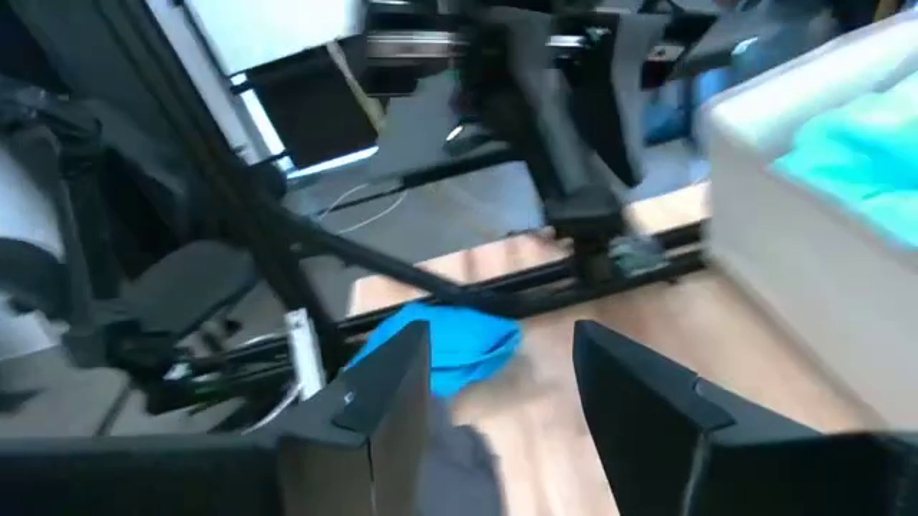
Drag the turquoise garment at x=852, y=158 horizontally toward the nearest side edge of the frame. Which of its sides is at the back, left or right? Left
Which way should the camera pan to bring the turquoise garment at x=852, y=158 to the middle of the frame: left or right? Right
